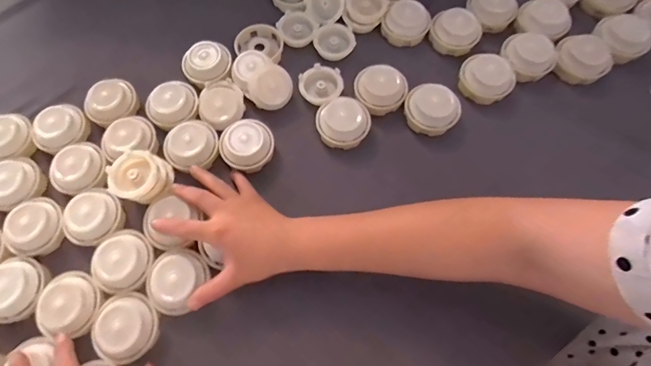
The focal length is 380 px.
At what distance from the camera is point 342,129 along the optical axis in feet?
1.45

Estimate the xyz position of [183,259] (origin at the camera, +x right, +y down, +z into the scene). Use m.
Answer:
(-0.146, 0.078, 0.382)

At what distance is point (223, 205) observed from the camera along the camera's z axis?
0.38 metres

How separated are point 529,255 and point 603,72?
1.092 ft

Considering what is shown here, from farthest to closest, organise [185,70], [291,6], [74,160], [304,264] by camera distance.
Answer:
[291,6] > [185,70] > [74,160] > [304,264]

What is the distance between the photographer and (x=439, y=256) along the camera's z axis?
0.35 meters

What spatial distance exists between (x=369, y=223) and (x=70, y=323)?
1.003 feet

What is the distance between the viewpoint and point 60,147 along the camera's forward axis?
427 mm

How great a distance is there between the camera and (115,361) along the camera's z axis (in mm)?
359

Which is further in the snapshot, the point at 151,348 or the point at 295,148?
the point at 295,148

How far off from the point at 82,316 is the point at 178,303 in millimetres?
99

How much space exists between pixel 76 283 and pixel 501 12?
0.60 metres

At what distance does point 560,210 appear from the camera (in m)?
0.31

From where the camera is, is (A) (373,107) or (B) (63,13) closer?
(A) (373,107)

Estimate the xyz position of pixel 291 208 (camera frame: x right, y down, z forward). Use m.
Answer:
(-0.044, 0.032, 0.481)

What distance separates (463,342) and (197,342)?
30.0cm

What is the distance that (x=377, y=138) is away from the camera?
469mm

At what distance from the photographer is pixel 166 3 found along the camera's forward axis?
1.833ft

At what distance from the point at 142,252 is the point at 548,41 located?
541mm

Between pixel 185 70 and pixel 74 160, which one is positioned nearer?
pixel 74 160

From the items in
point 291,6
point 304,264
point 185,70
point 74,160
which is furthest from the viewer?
point 291,6

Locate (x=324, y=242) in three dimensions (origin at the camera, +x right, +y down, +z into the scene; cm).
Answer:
(-0.3, 5.5, 36.6)

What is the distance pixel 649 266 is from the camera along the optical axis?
0.821 ft
